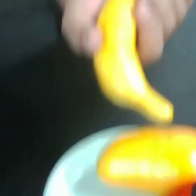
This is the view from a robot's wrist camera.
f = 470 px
1. The spot at pixel (115, 119) and the banana at (125, 71): which is further from the camera? Use a full sentence.
Ranking the spot at pixel (115, 119) and the banana at (125, 71) by depth, the farther comes out as the spot at pixel (115, 119).
2. The spot at pixel (2, 172) and the spot at pixel (145, 50): which is further from the camera? Use a full sentence.
Ranking the spot at pixel (2, 172) and the spot at pixel (145, 50) by depth, the farther comes out as the spot at pixel (2, 172).
3. The spot at pixel (147, 100) and the spot at pixel (5, 159): which is further from the camera? Use a full sentence.
Ranking the spot at pixel (147, 100) and the spot at pixel (5, 159) by depth, the farther comes out as the spot at pixel (5, 159).
4. I want to know how far the spot at pixel (38, 161) is from the camera. Use centimetres. Use a full sentence.
The estimated depth of the spot at pixel (38, 161) from the camera is 52 cm.
5. In this picture, how far from the camera is the spot at pixel (122, 111) (centimetres)? Use a full sentence.
Relative to the camera, the spot at pixel (122, 111) sits at a depth of 55 cm.
6. What is the distance between the spot at pixel (5, 159) and the banana at (125, 71), measured point to point (centimetres)? Use a full sentence.
In the real scene, the spot at pixel (5, 159) and the banana at (125, 71) are separated by 23 cm, point to point.
7. Length of the straight line joining the spot at pixel (38, 161) and the spot at pixel (145, 50) (centimetres)? Reply in plain English.
Straight-line distance, the spot at pixel (38, 161) to the spot at pixel (145, 50): 20 cm.
